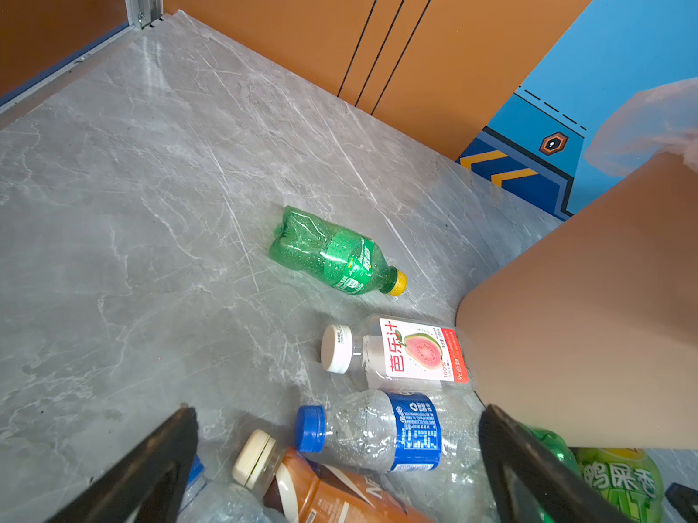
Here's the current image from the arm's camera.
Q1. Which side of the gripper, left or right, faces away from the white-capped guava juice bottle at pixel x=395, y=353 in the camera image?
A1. Left.

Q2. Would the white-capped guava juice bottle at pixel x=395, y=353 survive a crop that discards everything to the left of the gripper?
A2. Yes.

